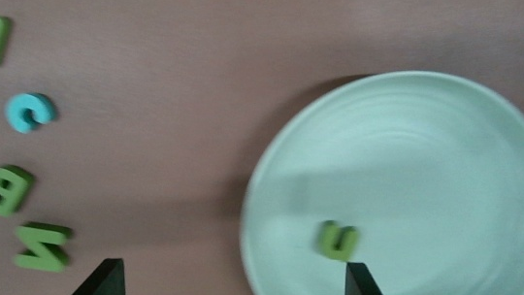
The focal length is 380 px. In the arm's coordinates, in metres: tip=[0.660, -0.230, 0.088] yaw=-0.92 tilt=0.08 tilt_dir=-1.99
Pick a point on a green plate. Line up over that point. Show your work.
Green plate: pixel (489, 182)
Spot straight below the gripper: (239, 209)
Offset right in the image ~ 0.166 m
Offset up in the image ~ 0.016 m
Image right, in the arm's axes = (cos(yaw), sin(yaw)) = (cos(-0.92), sin(-0.92)) = (0.606, -0.796)
Image up, in the arm's axes = (-sin(yaw), cos(yaw)) = (0.796, 0.606)
Move = offset right * image right + offset up * image up = 0.166 * (0.606, -0.796) + 0.016 * (0.796, 0.606) = (0.113, -0.122) m
New position = tip + move = (0.660, -0.230) + (0.113, -0.122) = (0.773, -0.352) m
Distance to move = sqrt(0.113**2 + (-0.122)**2) = 0.166 m
Lined up before moving (within 0.02 m)? 0.166 >= 0.02, so no
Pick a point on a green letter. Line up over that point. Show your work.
Green letter: pixel (338, 240)
Spot straight below the gripper: (239, 209)
Offset right in the image ~ 0.066 m
Offset up in the image ~ -0.021 m
Image right, in the arm's axes = (cos(yaw), sin(yaw)) = (cos(-0.92), sin(-0.92)) = (0.606, -0.796)
Image up, in the arm's axes = (-sin(yaw), cos(yaw)) = (0.796, 0.606)
Move = offset right * image right + offset up * image up = 0.066 * (0.606, -0.796) + (-0.021) * (0.796, 0.606) = (0.023, -0.065) m
New position = tip + move = (0.660, -0.230) + (0.023, -0.065) = (0.683, -0.295) m
Distance to move = sqrt(0.023**2 + (-0.065)**2) = 0.069 m
Lined up before moving (within 0.02 m)? 0.069 >= 0.02, so no
